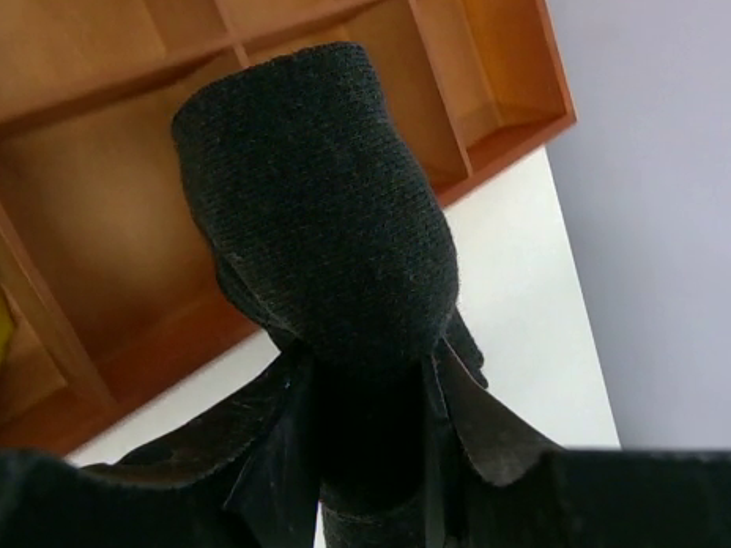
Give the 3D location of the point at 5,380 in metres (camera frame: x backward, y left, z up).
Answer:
(-0.200, 0.114, -0.034)

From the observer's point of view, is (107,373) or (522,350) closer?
(107,373)

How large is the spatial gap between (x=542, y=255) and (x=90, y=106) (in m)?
0.269

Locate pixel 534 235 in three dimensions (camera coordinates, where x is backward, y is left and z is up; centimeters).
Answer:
(-37.3, -10.3, 2.3)

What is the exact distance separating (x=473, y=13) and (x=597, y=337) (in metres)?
0.258

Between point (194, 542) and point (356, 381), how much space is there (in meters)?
0.067

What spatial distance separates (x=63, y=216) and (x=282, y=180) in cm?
13.1

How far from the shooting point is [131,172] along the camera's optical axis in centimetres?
22.2

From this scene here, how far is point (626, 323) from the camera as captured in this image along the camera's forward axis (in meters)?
0.433

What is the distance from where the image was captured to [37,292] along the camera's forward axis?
0.168 m

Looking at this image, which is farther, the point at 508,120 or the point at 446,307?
the point at 508,120

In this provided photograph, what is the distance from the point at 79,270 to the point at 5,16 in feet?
0.271

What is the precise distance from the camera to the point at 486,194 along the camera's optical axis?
0.345 metres

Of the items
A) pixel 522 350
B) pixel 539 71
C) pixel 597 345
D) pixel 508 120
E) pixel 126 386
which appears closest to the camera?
pixel 126 386

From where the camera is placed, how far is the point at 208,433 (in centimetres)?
8.6

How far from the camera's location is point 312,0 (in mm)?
267

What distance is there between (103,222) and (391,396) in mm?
142

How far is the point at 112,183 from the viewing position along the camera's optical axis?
21.8 cm

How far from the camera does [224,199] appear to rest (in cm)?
11.2

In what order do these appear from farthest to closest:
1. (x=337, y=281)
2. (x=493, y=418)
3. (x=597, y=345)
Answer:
1. (x=597, y=345)
2. (x=337, y=281)
3. (x=493, y=418)

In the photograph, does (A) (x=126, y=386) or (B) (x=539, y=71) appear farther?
(B) (x=539, y=71)

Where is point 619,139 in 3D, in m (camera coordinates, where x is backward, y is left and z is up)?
(-0.373, -0.157, 0.083)

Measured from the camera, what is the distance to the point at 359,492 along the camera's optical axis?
0.127 metres
